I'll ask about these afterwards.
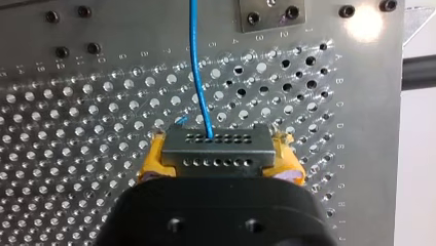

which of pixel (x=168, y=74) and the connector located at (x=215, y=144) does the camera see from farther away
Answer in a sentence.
Pixel (x=168, y=74), it's more distant.
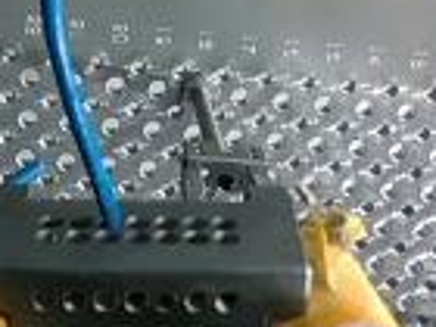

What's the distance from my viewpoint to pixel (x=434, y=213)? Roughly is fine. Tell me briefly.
About 48 cm.
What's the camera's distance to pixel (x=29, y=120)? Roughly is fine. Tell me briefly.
Maybe 44 cm.
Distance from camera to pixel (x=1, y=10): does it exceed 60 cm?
no
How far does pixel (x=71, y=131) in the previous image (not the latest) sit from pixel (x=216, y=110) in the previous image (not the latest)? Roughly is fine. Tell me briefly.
Close to 15 cm.
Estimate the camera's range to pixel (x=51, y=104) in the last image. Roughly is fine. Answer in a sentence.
It's roughly 44 cm from the lens.
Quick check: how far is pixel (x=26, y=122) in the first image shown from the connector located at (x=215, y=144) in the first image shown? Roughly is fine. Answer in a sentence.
It comes to 26 cm.
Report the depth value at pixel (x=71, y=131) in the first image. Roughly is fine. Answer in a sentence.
That's 30 cm.
